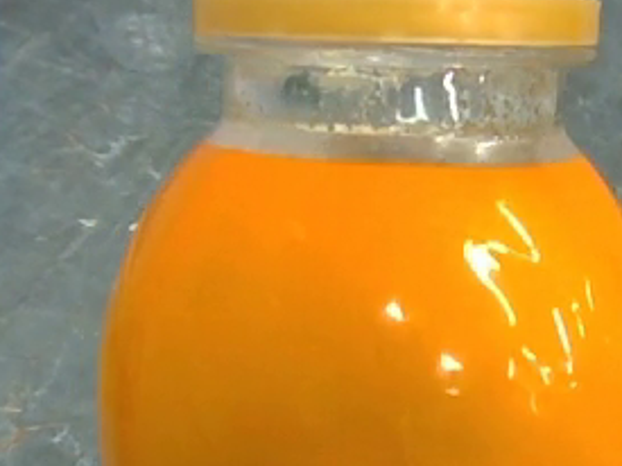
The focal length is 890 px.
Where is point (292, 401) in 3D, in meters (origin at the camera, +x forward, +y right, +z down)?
(0.076, -0.002, 0.015)

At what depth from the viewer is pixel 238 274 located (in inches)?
3.16

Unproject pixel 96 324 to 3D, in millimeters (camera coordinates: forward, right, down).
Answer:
(456, -108, 47)

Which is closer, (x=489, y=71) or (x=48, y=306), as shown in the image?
(x=489, y=71)

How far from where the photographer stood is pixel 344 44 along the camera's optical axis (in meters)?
0.082

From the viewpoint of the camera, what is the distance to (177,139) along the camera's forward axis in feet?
1.781

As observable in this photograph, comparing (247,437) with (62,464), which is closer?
(247,437)

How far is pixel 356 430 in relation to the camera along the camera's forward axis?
0.074m

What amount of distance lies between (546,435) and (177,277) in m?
0.037

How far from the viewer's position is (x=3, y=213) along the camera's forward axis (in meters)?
0.490

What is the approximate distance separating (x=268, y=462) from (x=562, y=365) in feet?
0.090

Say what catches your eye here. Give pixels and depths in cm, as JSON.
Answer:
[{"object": "orange bottle", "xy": [385, 392], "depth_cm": 7.4}]

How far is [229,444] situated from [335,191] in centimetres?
2.4

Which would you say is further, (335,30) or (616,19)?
(616,19)

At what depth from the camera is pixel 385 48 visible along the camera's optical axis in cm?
8.1

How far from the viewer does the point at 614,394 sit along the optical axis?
0.080 meters

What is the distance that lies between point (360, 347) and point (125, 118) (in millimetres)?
491

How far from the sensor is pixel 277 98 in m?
0.086
